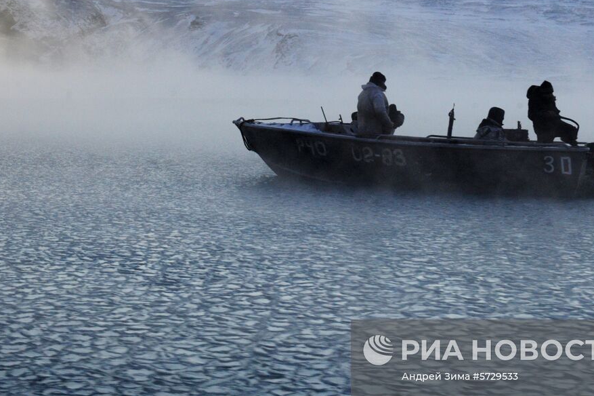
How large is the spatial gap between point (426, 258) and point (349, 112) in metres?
42.6

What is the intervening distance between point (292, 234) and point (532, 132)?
30.4 metres

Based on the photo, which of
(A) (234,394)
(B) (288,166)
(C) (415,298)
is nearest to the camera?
(A) (234,394)

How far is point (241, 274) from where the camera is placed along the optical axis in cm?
884

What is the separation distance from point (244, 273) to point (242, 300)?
3.56 ft

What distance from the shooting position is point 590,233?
467 inches

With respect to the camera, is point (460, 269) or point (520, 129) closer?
point (460, 269)

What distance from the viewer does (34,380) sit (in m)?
5.79

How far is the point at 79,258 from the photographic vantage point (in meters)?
9.59

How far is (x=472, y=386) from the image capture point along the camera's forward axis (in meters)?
5.78

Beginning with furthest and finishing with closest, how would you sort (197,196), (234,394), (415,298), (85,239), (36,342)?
(197,196)
(85,239)
(415,298)
(36,342)
(234,394)

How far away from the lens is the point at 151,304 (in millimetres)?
7655

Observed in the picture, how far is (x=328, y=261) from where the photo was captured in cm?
956

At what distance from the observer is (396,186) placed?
16225 mm

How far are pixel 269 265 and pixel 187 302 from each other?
1694 mm

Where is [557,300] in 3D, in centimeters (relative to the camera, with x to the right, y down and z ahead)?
(208, 81, 794)

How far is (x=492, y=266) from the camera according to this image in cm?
947

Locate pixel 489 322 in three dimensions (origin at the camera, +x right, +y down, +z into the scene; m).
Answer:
(1.38, 0.89, 7.20)

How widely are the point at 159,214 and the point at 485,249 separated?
14.1 ft

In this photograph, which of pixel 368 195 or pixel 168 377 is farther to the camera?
pixel 368 195

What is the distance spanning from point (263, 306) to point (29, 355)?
1921 mm

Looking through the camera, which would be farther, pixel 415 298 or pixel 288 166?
pixel 288 166

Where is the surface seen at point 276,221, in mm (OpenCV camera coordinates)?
(-256, 286, 12400)
